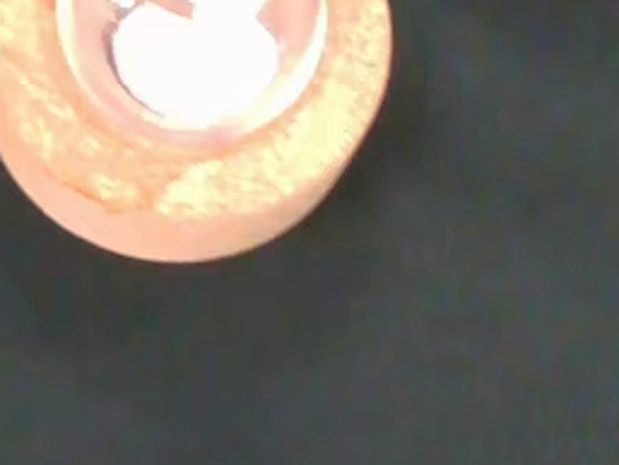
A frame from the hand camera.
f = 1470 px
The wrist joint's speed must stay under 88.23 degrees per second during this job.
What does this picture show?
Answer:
A round, orange-pink object with a very bright white centre, partly cut off at the top left, against a plain dark grey surface.
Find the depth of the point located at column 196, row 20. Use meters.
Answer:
0.264
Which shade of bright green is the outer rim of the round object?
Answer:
Not green; it's orange-pink.
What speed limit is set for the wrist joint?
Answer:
88.23 degrees per second
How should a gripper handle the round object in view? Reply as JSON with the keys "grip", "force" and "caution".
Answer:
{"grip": "hold it by its outer sides", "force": "gentle", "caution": "keep it level in case there is something inside"}
